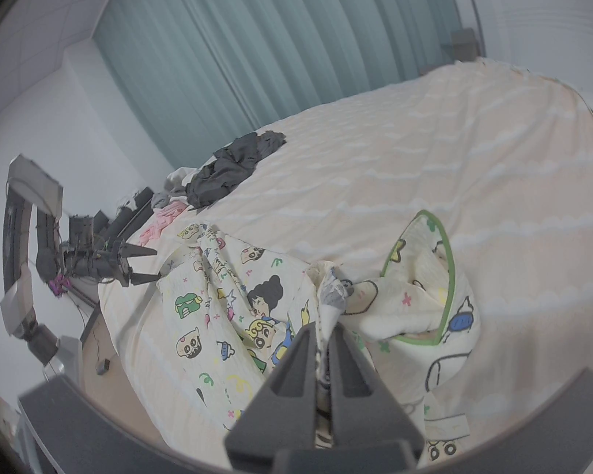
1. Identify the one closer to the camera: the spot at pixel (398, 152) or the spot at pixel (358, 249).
the spot at pixel (358, 249)
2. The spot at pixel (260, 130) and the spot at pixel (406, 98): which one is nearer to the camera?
the spot at pixel (406, 98)
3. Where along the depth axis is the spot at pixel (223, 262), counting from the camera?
28.8 centimeters
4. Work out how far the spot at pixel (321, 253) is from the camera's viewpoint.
22.9 centimeters
